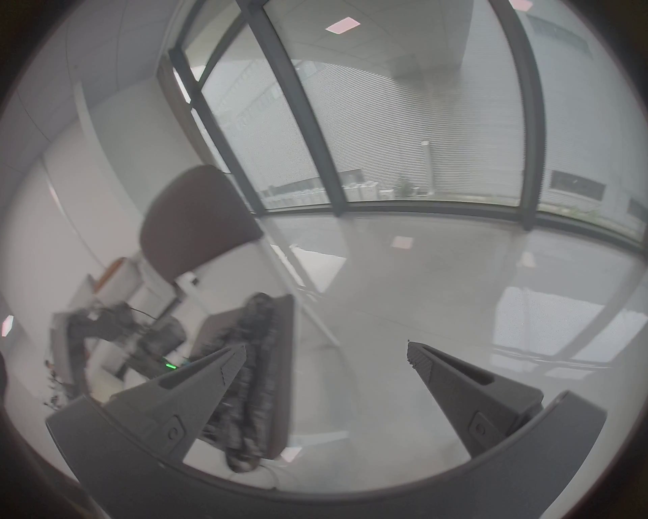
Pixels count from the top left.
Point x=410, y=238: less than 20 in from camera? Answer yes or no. No
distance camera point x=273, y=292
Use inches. Approx. 45.5 in
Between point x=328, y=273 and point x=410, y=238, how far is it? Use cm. Approx. 56.7 cm
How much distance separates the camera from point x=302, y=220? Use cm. Approx. 182.5 cm
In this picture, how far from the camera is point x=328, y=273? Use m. Approx. 1.088 m
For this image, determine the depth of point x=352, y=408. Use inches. Approx. 20.2 in
